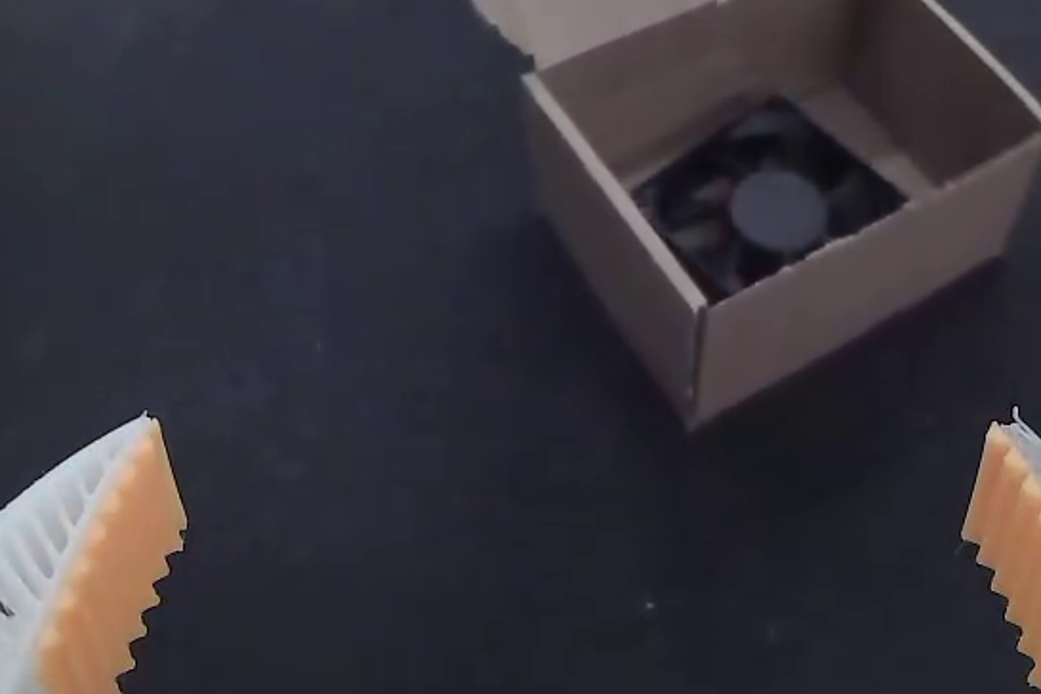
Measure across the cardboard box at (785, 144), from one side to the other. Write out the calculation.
True size: about 15.0 cm
Edges: (706, 6), (885, 317)
Apparent size = sqrt((885 - 706)^2 + (317 - 6)^2) = 359 px
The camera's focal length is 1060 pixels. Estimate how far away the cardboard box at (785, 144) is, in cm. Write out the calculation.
Distance from the camera = focal length * true size / apparent size = 1060 * 15.0 / 359 = 44.3 cm
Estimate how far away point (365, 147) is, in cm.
50.2
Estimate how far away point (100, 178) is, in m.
0.503
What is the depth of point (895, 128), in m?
0.481
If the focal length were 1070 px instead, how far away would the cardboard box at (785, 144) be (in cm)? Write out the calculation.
Distance from the camera = focal length * true size / apparent size = 1070 * 15.0 / 359 = 44.7 cm
